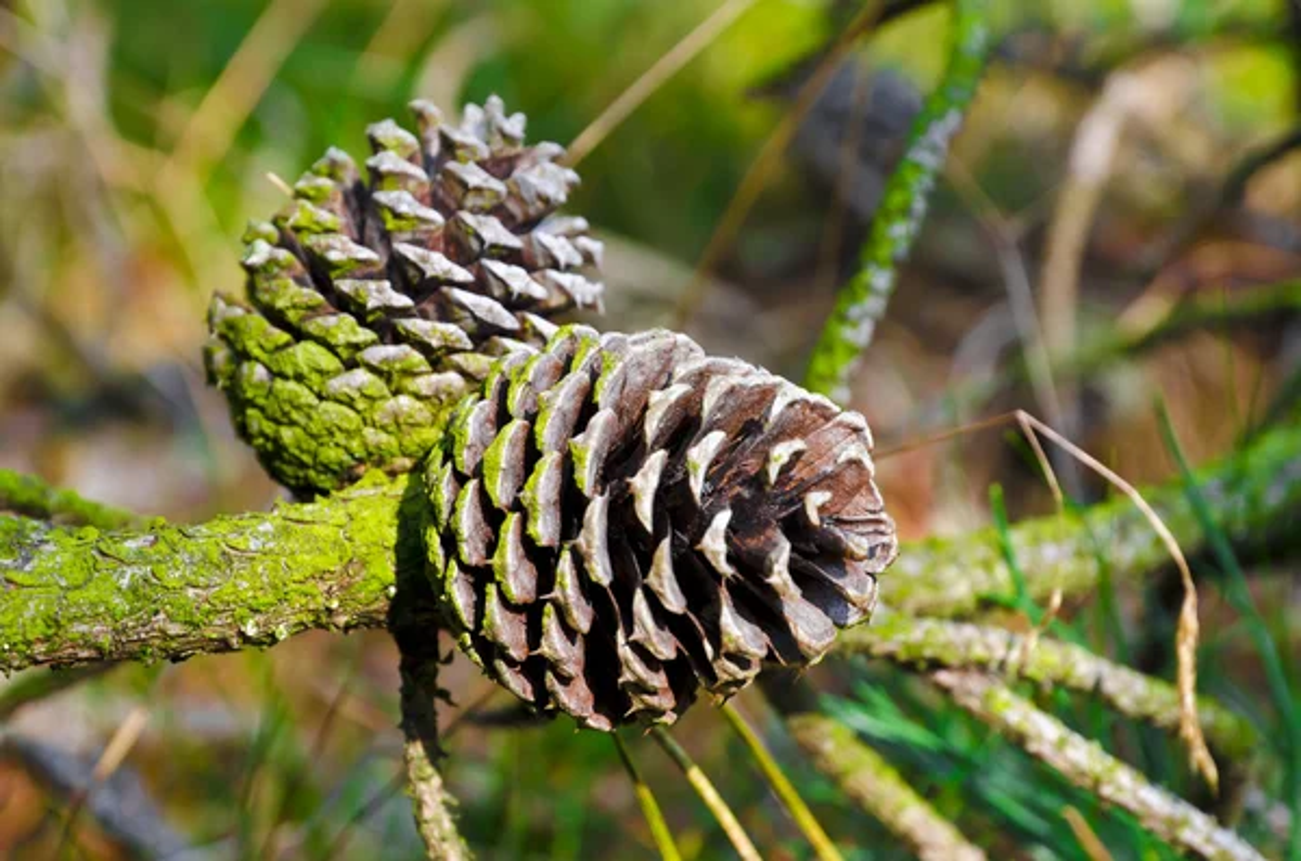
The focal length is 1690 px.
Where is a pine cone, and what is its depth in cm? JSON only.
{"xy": [649, 523], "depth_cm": 21.6}
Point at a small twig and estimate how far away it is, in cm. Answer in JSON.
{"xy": [1044, 671], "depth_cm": 28.5}
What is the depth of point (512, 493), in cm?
22.4
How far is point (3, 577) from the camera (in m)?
0.217
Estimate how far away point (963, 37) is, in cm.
32.3
